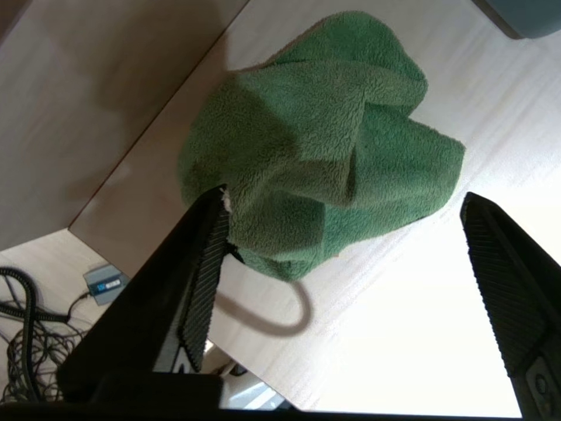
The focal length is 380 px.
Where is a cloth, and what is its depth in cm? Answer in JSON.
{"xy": [317, 152], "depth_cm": 19.7}
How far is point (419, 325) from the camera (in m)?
0.299
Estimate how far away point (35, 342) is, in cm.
117.4
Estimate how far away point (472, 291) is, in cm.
29.5
